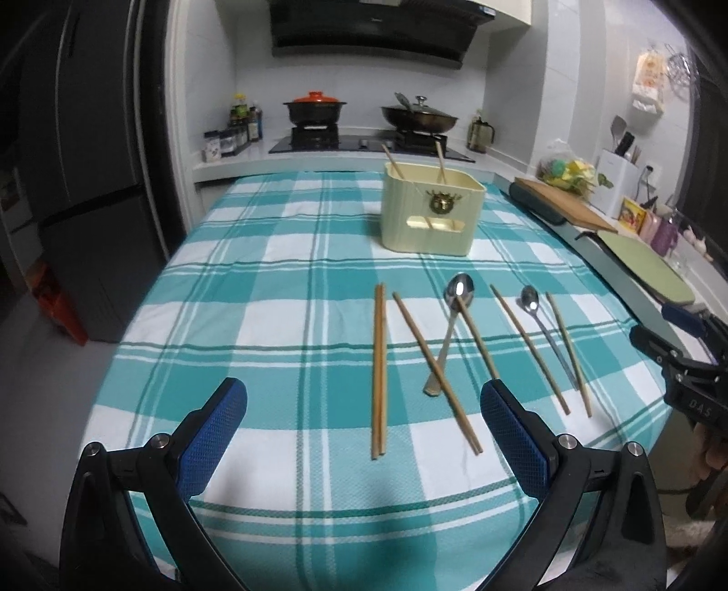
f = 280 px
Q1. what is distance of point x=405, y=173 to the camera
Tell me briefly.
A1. Around 47.7 centimeters.

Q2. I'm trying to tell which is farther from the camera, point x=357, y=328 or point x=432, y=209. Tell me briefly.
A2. It's point x=432, y=209.

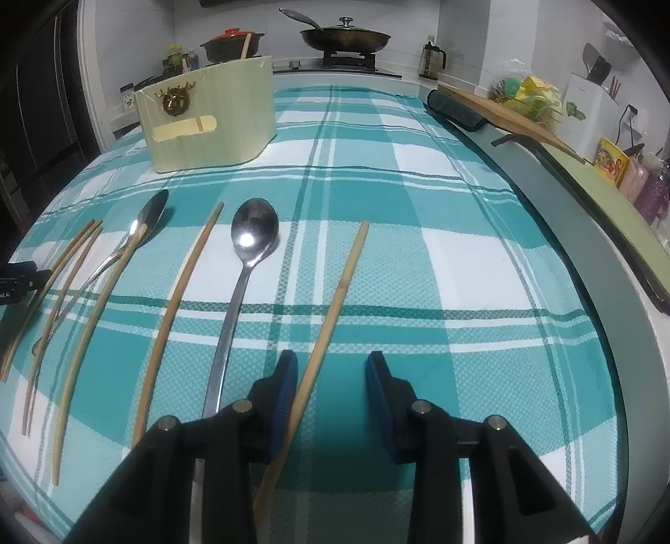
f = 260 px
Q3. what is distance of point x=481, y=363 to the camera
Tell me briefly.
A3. Around 12.1 centimeters.

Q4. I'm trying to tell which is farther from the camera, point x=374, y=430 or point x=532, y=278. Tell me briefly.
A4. It's point x=532, y=278.

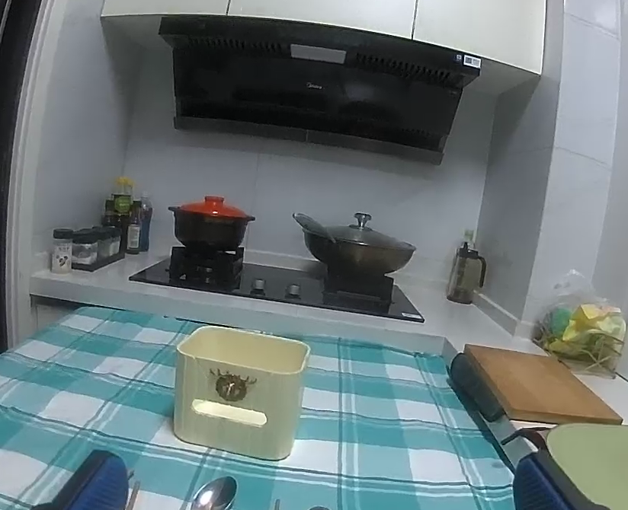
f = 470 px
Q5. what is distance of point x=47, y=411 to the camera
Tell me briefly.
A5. Around 54.6 centimeters.

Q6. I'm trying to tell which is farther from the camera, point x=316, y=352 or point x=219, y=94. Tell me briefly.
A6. It's point x=219, y=94.

